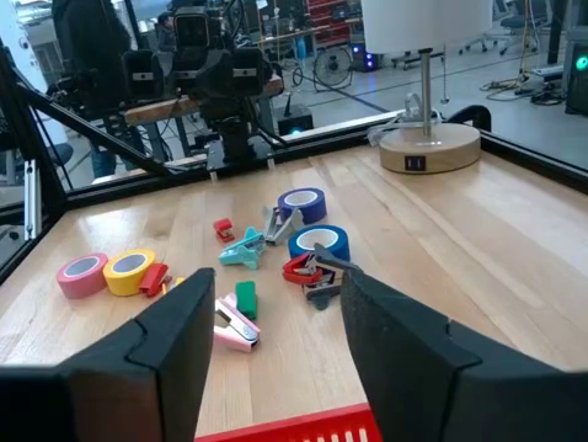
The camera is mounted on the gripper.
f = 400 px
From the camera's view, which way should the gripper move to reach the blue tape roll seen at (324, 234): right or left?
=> right
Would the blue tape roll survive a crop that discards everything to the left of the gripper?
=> yes
